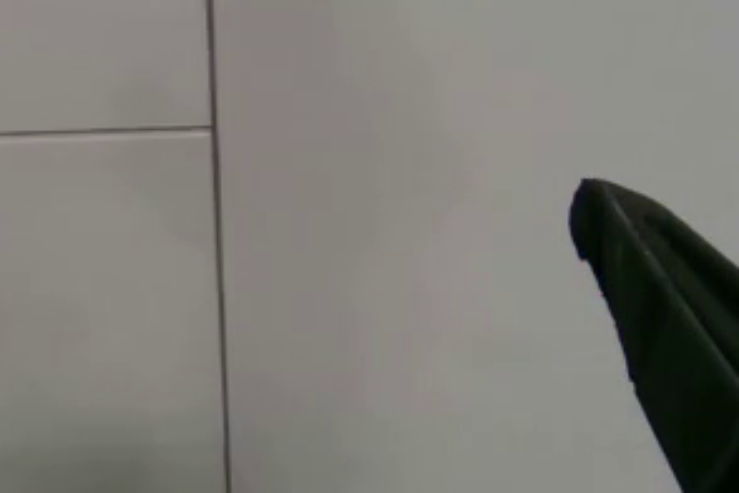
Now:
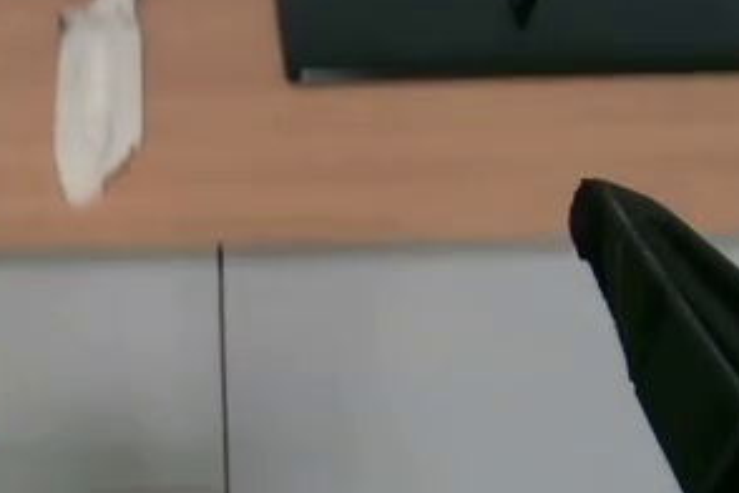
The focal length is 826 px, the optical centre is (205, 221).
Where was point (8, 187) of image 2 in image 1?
out of view
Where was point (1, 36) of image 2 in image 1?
out of view
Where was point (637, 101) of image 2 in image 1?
out of view
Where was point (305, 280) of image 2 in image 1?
out of view
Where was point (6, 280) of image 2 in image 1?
out of view
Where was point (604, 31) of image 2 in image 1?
out of view
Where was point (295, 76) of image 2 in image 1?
out of view
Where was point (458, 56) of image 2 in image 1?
out of view
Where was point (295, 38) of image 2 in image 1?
out of view
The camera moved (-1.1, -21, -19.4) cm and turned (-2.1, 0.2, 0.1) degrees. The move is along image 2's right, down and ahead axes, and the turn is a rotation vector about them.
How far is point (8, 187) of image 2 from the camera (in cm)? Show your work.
Same point in image 1: out of view, so can't triangulate
Estimated depth: about 36.7 cm
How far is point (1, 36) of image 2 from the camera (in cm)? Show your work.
Same point in image 1: out of view, so can't triangulate
Estimated depth: about 45.6 cm
